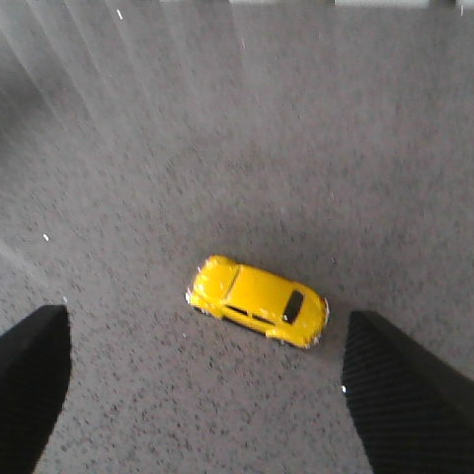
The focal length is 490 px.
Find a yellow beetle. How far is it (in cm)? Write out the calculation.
Pixel: (281, 308)
Edge pixels: (193, 277), (325, 325)
Size in the image = √((325 - 193)² + (325 - 277)²) = 140 px
Physical size ≈ 11.1 cm
Distance = focal length × physical size / size in the image = 490 × 11.1 / 140 = 38.9 cm
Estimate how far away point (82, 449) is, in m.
0.373
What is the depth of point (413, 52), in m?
0.499
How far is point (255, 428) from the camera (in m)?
0.352
